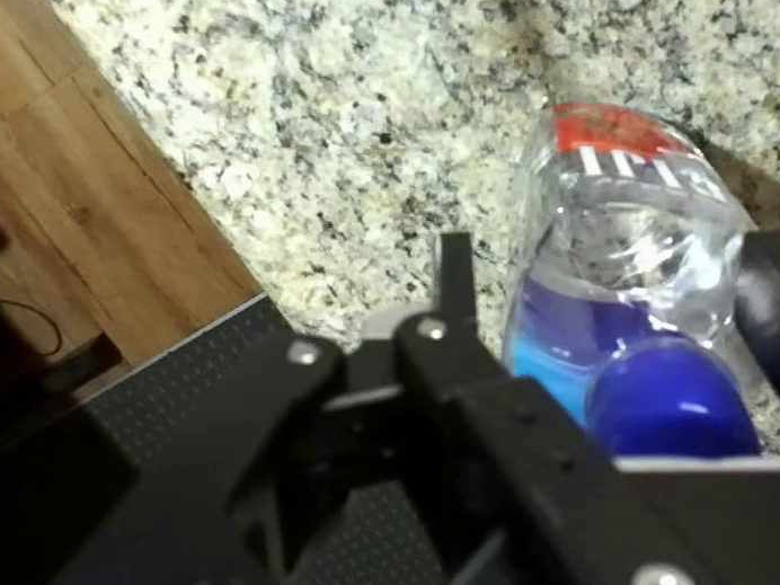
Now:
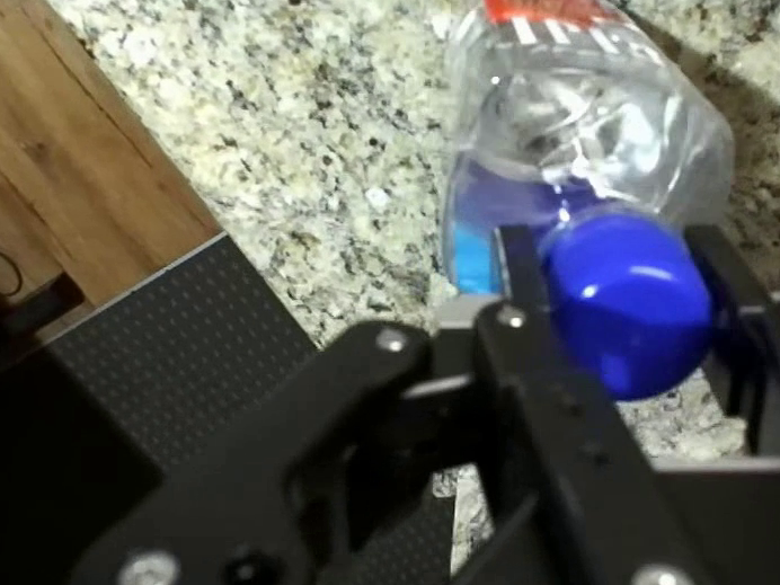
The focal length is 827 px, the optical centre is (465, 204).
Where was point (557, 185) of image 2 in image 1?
moved
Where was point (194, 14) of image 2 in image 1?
[289, 151]
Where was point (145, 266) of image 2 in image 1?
[183, 327]
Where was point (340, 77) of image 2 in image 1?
[427, 210]
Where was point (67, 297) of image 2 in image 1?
[105, 357]
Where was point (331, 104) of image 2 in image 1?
[417, 234]
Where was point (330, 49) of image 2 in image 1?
[418, 184]
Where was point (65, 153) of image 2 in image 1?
[109, 217]
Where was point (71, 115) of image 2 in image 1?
[115, 180]
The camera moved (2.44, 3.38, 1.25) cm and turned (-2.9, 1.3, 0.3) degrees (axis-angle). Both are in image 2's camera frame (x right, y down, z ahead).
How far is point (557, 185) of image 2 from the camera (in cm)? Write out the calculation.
In image 1: it moved, so can't triangulate
Depth ≈ 16.6 cm
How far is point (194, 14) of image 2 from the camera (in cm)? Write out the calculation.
In image 1: (289, 151)
Lens distortion: small
With the camera's turn undone = (289, 151) rotated by (2.9, -1.3, -0.3) degrees = (268, 109)
Disparity in y = 109 - 14 = 95 px
Pixels from centre = 109 - 204 = -95 px
Depth = (focal length × move down - pixels from centre × move ahead) / disparity = (827 × 3.38 - (-95) × 1.25) / 95 = (2795.26 - (-118.75)) / 95 = 2914.01 / 95 = 30.7 cm
